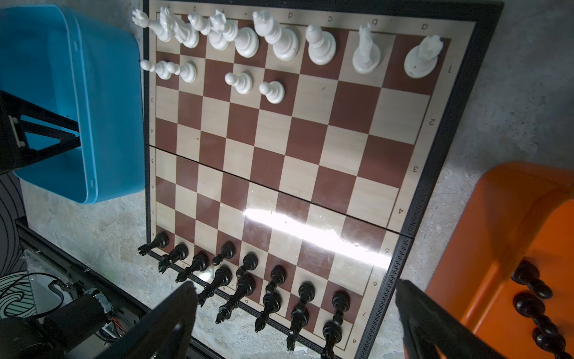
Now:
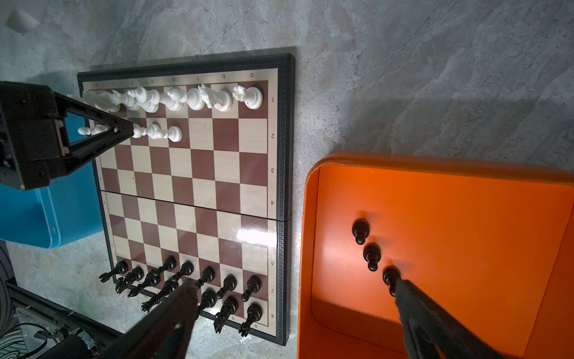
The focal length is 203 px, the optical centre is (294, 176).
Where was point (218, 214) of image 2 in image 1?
[312, 207]
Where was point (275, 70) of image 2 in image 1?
[470, 25]
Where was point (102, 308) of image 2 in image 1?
[125, 274]
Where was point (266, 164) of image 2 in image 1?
[407, 158]
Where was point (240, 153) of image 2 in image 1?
[370, 137]
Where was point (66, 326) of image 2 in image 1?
[81, 283]
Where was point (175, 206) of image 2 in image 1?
[250, 186]
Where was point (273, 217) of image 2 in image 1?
[397, 230]
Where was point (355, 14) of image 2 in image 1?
out of view
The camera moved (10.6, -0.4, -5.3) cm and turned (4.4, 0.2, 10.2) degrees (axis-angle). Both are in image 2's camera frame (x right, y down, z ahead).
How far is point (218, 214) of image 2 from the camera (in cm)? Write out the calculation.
Same point in image 1: (312, 207)
Lens distortion: small
Corrected for the turn = (312, 207) rotated by (-4.4, -0.2, -10.2) degrees = (318, 219)
Disparity in x = 318 - 218 = 100 px
Pixels from centre = 318 - 294 = 24 px
Depth = (focal length × move right - pixels from centre × move ahead) / disparity = (203 × 10.6 - 24 × (-5.3)) / 100 = (2151.8 - (-127.2)) / 100 = 2279 / 100 = 22.8 cm
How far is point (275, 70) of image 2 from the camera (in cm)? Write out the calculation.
Same point in image 1: (470, 25)
Lens distortion: small, but non-square pixels can throw off triangulation
Depth by eye ≈ 18.1 cm
